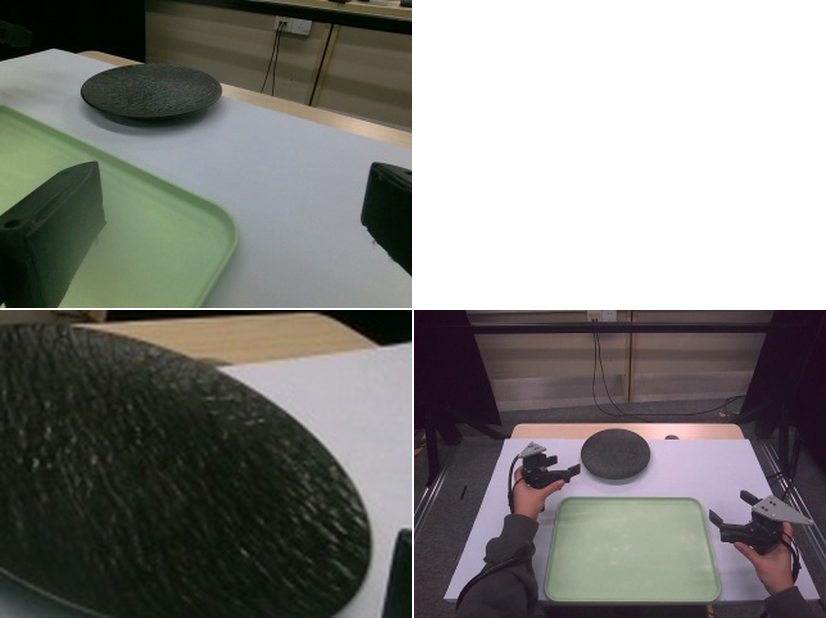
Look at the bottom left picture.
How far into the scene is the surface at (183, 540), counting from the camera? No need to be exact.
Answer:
Measured from the camera, the surface at (183, 540) is 0.24 m away.
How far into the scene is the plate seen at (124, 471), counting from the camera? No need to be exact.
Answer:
Measured from the camera, the plate seen at (124, 471) is 0.27 m away.
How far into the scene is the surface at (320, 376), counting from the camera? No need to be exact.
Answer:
Measured from the camera, the surface at (320, 376) is 0.48 m away.
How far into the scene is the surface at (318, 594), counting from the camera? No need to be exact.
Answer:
Measured from the camera, the surface at (318, 594) is 0.23 m away.
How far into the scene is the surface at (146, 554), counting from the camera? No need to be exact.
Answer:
Measured from the camera, the surface at (146, 554) is 0.23 m away.
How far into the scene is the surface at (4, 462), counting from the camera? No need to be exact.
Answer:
Measured from the camera, the surface at (4, 462) is 0.24 m away.
